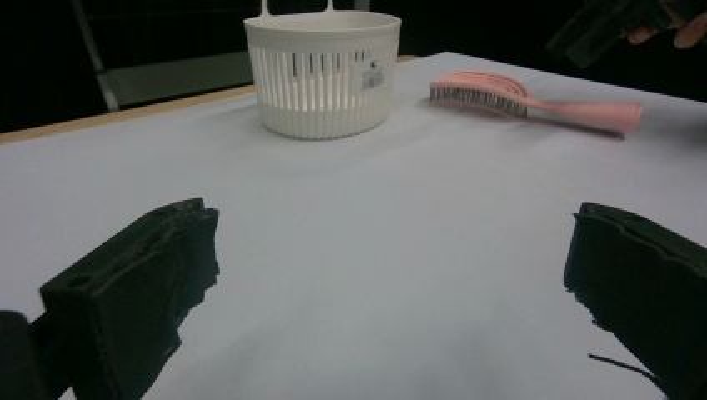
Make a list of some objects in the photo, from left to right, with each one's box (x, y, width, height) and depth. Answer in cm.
1. white plastic basket: [243, 0, 157, 140], 32.2 cm
2. pink hair brush: [430, 72, 212, 61], 41.2 cm

